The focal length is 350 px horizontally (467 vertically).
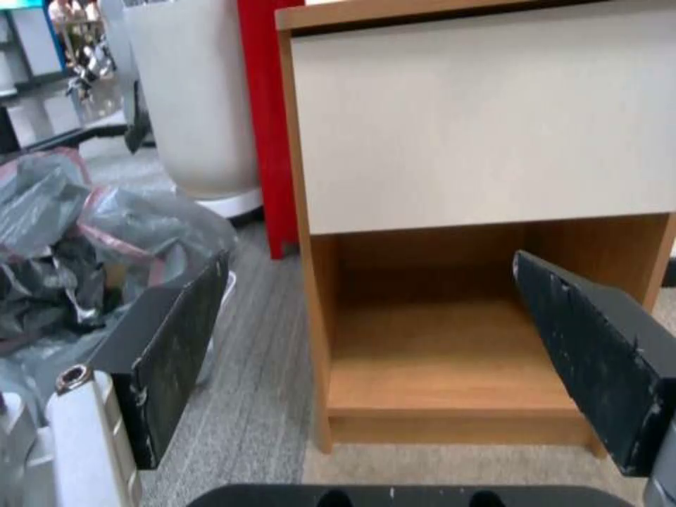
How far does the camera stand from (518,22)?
28.2cm

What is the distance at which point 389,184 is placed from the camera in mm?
339

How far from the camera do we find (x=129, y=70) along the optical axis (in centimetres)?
114.5

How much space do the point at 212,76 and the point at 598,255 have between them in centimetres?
83.0

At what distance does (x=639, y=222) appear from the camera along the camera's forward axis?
37.7cm

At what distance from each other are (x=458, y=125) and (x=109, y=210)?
0.643 metres

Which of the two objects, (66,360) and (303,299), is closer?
(66,360)

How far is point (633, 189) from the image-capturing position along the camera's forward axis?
0.331 m

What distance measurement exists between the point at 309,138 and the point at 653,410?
0.293 metres

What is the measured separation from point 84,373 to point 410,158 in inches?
11.72

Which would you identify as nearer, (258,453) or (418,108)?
(418,108)

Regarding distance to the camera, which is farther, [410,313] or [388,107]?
[410,313]

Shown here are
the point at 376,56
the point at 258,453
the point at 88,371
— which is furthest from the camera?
the point at 258,453

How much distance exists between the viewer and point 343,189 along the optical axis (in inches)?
13.51

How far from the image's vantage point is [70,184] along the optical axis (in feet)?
2.457

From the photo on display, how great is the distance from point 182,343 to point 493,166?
31.3 cm

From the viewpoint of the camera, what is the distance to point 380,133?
12.67 inches

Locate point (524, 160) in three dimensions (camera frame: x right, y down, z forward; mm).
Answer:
(177, -65, 325)

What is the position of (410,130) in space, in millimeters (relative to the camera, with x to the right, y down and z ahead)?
(67, -85, 319)

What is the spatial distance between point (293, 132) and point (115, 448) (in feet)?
0.956

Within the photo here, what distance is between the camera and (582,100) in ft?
0.994

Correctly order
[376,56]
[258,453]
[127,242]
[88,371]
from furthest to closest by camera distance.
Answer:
[127,242] → [258,453] → [376,56] → [88,371]

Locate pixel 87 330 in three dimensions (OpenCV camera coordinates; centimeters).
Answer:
(-45.1, 10.7, 61.2)
